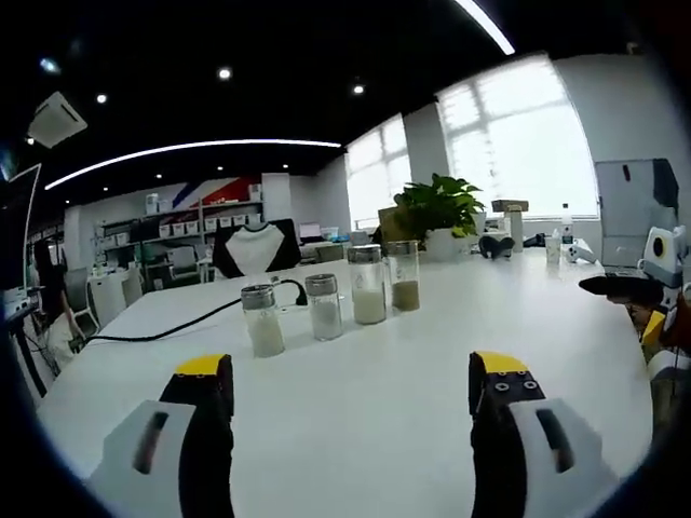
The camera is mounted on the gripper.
**Please tell me the depth of point column 163, row 229 as seen from the camera. Tell me briefly.**
139.9 inches or so.

**Please tell me the depth of point column 377, row 167 as seen from the camera. Tell me briefly.**
141.8 inches or so.

**Please tell me the depth of point column 463, row 262 as seen from the camera. Tell me briefly.**
31.0 inches or so.

**Please tell me the depth of point column 396, row 299 as seen from the camera. Tell me briefly.**
15.4 inches or so.

**Please tell me the depth of point column 249, row 304 as seen from the camera. Tell me briefly.**
9.9 inches or so.

